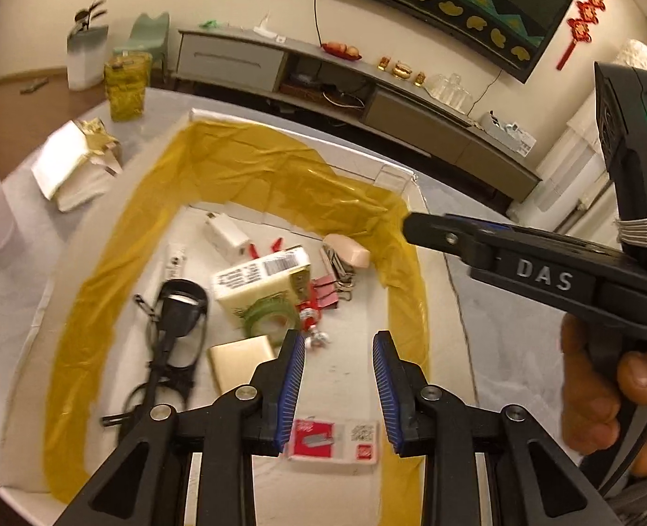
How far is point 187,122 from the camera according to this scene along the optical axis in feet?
0.69

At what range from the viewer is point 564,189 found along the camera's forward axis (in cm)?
130.2

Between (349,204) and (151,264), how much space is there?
19.9 cm

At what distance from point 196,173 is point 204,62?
1.44m

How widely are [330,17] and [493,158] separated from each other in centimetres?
124.8

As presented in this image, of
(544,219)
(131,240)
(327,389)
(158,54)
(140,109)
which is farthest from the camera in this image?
(544,219)

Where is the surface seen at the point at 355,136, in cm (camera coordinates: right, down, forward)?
(18.1, -72.5, 153.5)

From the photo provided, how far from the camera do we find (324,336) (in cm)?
25.1

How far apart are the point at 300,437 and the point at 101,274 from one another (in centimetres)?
17.8

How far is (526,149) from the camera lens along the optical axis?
1494 millimetres

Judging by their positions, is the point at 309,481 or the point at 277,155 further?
the point at 277,155

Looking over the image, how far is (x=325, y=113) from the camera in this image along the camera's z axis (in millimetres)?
1351

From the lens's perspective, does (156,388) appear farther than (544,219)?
No

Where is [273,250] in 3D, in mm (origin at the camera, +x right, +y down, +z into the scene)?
(-53, -13, 298)

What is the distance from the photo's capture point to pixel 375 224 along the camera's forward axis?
0.938 feet

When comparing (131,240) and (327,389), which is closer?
(131,240)

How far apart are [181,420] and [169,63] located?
214.1 centimetres

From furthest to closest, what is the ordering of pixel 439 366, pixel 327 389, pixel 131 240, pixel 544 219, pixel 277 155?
pixel 544 219
pixel 277 155
pixel 327 389
pixel 131 240
pixel 439 366

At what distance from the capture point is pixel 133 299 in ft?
0.66

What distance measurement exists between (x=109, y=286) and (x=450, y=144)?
1.60 metres

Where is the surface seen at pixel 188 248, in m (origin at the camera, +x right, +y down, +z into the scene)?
(-0.134, -0.015, 0.263)

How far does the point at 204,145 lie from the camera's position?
0.24 meters

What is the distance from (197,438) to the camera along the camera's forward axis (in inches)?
2.49
